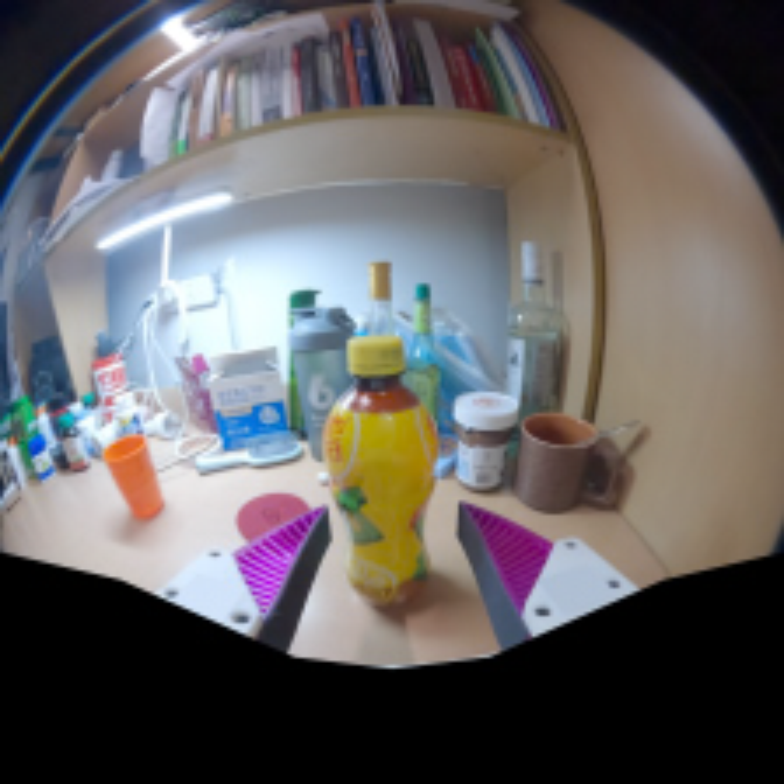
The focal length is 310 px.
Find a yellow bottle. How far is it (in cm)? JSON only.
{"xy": [379, 439], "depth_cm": 15.2}
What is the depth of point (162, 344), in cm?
64.8
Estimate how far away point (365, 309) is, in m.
0.670
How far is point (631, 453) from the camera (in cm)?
27.6
